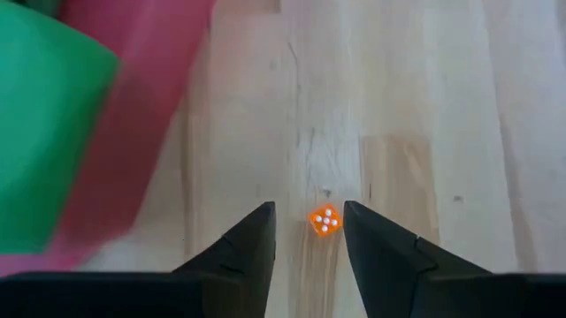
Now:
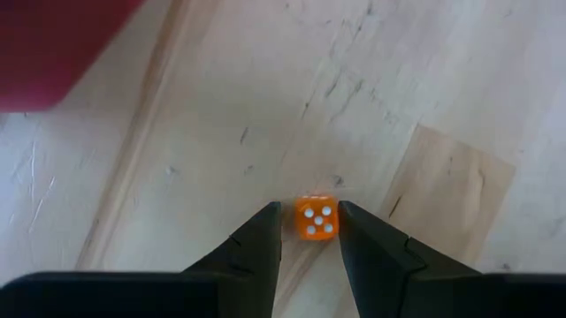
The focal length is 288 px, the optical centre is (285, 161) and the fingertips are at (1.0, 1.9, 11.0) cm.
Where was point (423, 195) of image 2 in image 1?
[383, 177]
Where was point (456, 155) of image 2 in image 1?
[390, 144]
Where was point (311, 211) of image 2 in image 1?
[320, 216]
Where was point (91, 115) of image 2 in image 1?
[158, 223]
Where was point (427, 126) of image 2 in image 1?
[365, 135]
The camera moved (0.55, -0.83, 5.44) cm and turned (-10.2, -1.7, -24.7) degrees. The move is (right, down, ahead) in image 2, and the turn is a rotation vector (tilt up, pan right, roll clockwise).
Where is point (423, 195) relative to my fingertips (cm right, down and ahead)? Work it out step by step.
Same point in image 1: (383, 177)
Lens distortion: small
Corrected for the turn = (383, 177) rotated by (10.2, 1.7, 24.7) degrees = (387, 169)
Shift in x = 387 - 423 = -36 px
Pixels from centre = 387 - 285 = 102 px
Depth = (focal length · move right - pixels from centre · move ahead) / shift = (288 · 0.55 - 102 · 5.44) / (-36) = (158.4 - 554.88) / (-36) = -396.48 / (-36) = 11.0 cm
Right of the camera = (x - centre x) · depth / focal length = (423 - 285) · 11.0 / 288 = 5.3 cm
Down from the camera = (y - centre y) · depth / focal length = (195 - 161) · 11.0 / 288 = 1.3 cm
Offset = (right, down, depth) - fingertips = (5.3, 1.3, 11.0) - (1.0, 1.9, 11.0) = (4.3, -0.6, 0.0) cm
Would closing now pinch that exact spot? maybe
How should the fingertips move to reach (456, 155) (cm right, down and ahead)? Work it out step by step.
Same point in image 1: (390, 144)
Lens distortion: small
Corrected for the turn = (390, 144) rotated by (10.2, 1.7, 24.7) degrees = (409, 142)
Shift in x = 409 - 456 = -47 px
Pixels from centre = 409 - 285 = 124 px
Depth = (focal length · move right - pixels from centre · move ahead) / shift = (288 · 0.55 - 124 · 5.44) / (-47) = (158.4 - 674.56) / (-47) = -516.16 / (-47) = 11.0 cm
Right of the camera = (x - centre x) · depth / focal length = (456 - 285) · 11.0 / 288 = 6.5 cm
Down from the camera = (y - centre y) · depth / focal length = (155 - 161) · 11.0 / 288 = -0.2 cm
Offset = (right, down, depth) - fingertips = (6.5, -0.2, 11.0) - (1.0, 1.9, 11.0) = (5.5, -2.1, 0.0) cm
Would closing now pinch that exact spot? no
